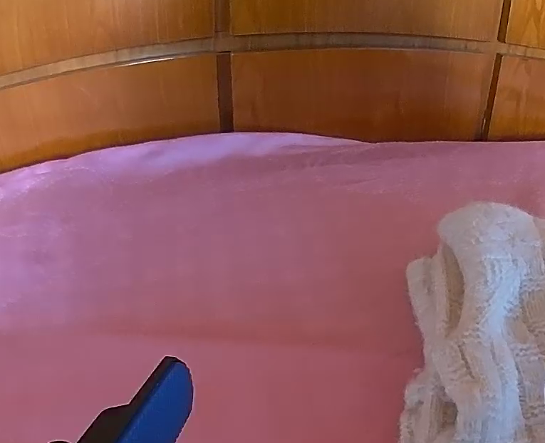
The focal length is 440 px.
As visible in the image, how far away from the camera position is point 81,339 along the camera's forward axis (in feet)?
0.971

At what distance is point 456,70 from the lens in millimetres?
527

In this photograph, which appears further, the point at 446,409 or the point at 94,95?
the point at 94,95

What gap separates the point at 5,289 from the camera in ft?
1.120

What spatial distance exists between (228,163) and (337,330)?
0.850ft

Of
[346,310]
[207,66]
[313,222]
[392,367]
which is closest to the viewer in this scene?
[392,367]

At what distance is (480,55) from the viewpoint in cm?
51.5

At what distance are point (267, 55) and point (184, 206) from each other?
8.49 inches

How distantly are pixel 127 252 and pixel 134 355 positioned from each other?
0.117 metres

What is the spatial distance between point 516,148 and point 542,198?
0.119 meters

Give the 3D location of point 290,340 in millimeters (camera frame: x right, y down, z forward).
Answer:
(11, 82, 293)

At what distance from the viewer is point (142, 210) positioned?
0.428 m

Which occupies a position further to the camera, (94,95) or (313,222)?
(94,95)

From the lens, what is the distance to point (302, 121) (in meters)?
0.558

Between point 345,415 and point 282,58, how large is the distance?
0.417 m

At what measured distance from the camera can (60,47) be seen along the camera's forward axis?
0.473 m

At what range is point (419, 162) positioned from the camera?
463 millimetres

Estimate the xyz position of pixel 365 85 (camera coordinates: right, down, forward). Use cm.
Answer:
(11.5, -17.6, 53.6)

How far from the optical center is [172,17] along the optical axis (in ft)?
1.554

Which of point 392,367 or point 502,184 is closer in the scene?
point 392,367

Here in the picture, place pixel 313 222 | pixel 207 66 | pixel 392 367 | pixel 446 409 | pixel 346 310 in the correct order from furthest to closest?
pixel 207 66, pixel 313 222, pixel 346 310, pixel 392 367, pixel 446 409

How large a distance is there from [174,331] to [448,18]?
1.587 feet

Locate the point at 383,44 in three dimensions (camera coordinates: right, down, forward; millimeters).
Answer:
(131, -225, 507)
